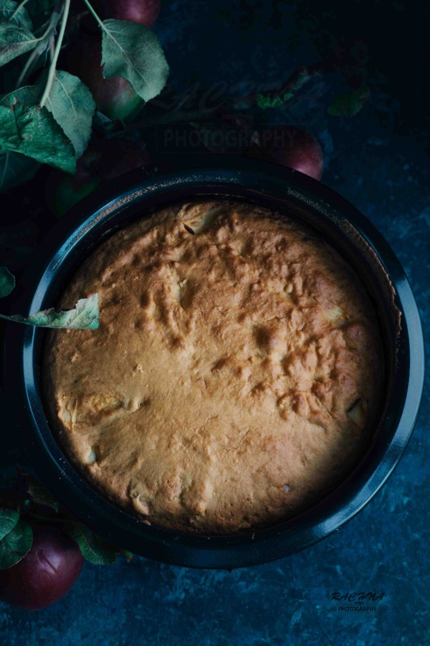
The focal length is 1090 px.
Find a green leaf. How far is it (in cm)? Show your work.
Position in the image: (63, 106)
Edges: (26, 85), (90, 125)
Span in the image = √((90 − 26)² + (125 − 85)²) = 75 px
True span ≈ 5.1 cm
Depth = focal length × true span / span in the image = 1090 × 5.1 / 75 = 74.1 cm
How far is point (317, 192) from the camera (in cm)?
68.3
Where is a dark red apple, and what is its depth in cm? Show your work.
Position in the image: (99, 86)
Edges: (74, 43), (130, 115)
Span in the image = √((130 − 74)² + (115 − 43)²) = 91 px
True span ≈ 6.3 cm
Depth = focal length × true span / span in the image = 1090 × 6.3 / 91 = 75.5 cm
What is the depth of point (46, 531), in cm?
74.1
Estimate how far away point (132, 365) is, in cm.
66.2
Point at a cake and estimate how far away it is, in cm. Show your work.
Position in the image: (217, 370)
Edges: (75, 466), (354, 274)
Span in the image = √((354 − 75)² + (466 − 274)²) = 339 px
True span ≈ 20.6 cm
Depth = focal length × true span / span in the image = 1090 × 20.6 / 339 = 66.2 cm
